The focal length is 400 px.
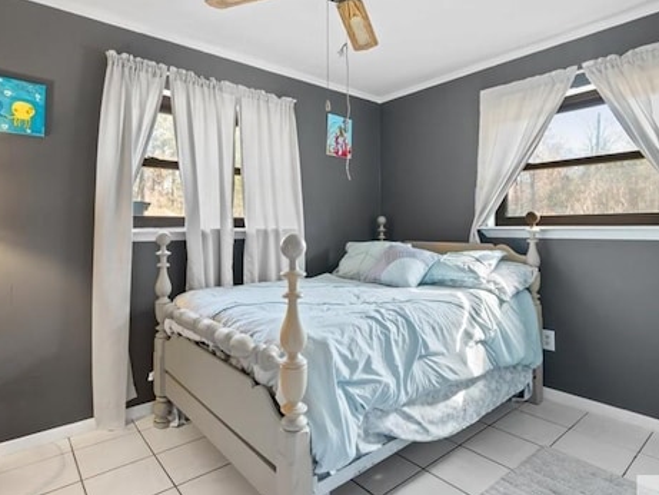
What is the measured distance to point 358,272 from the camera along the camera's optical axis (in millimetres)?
2912

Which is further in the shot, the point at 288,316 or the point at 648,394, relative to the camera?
the point at 648,394

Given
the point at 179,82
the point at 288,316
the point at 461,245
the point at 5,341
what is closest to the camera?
the point at 288,316

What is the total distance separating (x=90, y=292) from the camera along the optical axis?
2.27 meters

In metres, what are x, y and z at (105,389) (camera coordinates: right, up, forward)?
(-1.26, -0.80, 2.26)

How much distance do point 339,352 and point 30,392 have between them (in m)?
1.77

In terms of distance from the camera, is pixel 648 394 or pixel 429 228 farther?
pixel 429 228

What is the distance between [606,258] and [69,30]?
11.2 ft

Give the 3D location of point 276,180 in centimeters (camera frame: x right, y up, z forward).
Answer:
(-40, 50, 294)

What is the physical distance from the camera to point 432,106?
3352 millimetres

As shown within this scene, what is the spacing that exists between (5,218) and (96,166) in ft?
1.66

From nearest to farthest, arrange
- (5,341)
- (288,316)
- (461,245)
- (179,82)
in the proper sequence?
(288,316) < (5,341) < (179,82) < (461,245)

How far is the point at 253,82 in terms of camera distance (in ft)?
9.53

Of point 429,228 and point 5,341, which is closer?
point 5,341

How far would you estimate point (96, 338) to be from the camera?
2228 mm

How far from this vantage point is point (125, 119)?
228cm

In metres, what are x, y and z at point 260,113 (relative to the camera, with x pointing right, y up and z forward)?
(-0.50, 0.98, 2.86)

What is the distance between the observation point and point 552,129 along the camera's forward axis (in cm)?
275

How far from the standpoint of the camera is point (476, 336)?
2050 millimetres

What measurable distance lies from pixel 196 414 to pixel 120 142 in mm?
1560

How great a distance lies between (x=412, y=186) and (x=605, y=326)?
69.0 inches

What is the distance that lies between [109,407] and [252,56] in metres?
2.46

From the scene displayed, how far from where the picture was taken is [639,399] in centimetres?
235
